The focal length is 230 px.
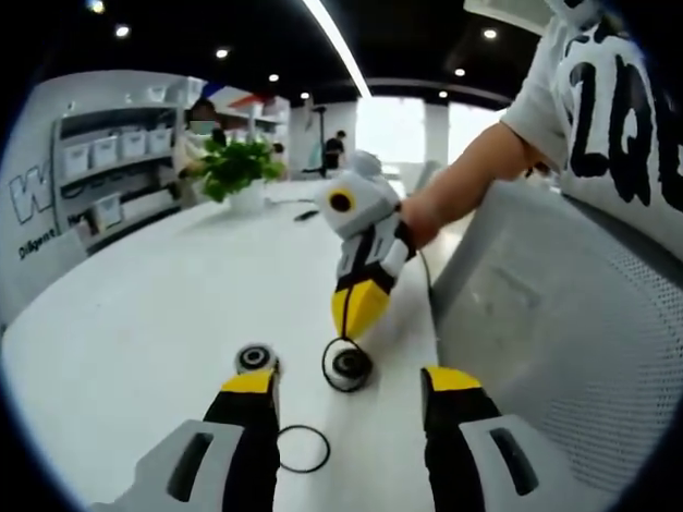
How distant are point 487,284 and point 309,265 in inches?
11.47

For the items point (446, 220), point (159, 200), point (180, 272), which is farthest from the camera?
point (159, 200)

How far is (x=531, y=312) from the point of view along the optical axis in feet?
0.528

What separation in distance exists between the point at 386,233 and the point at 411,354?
0.127 metres

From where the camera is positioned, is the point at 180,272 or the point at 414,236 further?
the point at 180,272

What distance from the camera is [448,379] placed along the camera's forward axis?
0.086 metres

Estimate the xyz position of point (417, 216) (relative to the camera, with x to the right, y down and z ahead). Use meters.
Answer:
(0.094, -0.050, 0.273)

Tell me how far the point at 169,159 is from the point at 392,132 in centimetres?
402.9

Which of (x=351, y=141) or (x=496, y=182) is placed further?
(x=351, y=141)

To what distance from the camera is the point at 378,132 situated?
4.269 metres

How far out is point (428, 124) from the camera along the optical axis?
393.6 cm

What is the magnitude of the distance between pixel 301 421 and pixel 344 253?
7.11 inches

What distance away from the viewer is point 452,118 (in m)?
3.714

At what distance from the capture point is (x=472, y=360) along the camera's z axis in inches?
8.03

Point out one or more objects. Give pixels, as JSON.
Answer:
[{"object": "ceiling lights", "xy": [340, 47]}]

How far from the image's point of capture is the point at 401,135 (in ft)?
13.727

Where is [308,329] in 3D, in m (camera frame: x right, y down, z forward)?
(-0.038, 0.085, 0.257)

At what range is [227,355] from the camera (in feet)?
0.698
